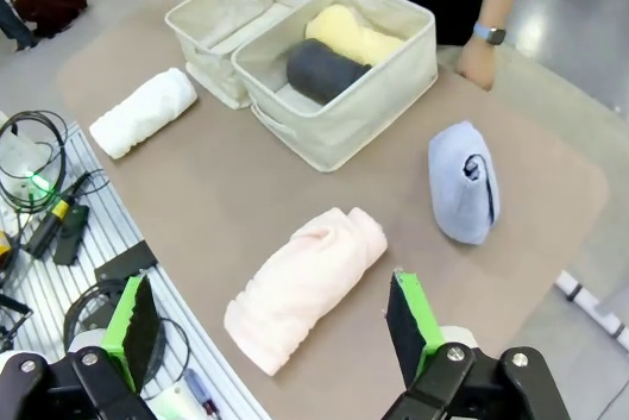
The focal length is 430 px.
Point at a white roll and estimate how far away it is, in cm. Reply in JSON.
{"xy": [161, 99], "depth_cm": 78.7}
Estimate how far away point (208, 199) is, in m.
0.707
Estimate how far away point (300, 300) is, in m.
0.495
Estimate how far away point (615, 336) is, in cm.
105.1
